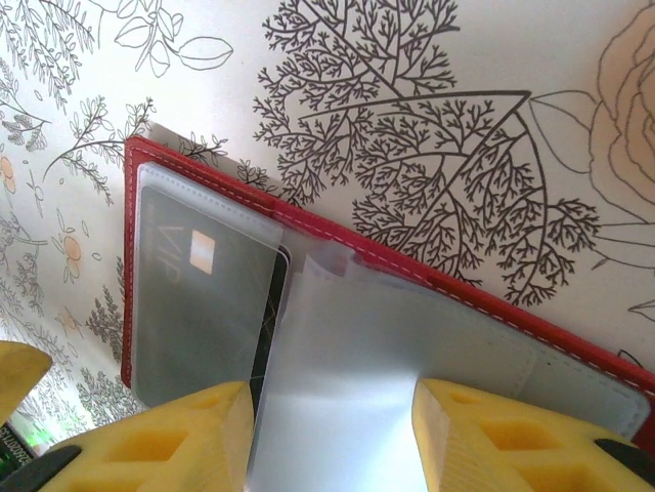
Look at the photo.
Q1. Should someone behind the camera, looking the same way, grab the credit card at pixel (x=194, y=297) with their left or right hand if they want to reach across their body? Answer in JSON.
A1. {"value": "right"}

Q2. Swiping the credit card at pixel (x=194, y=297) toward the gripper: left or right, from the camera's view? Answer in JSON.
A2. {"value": "right"}

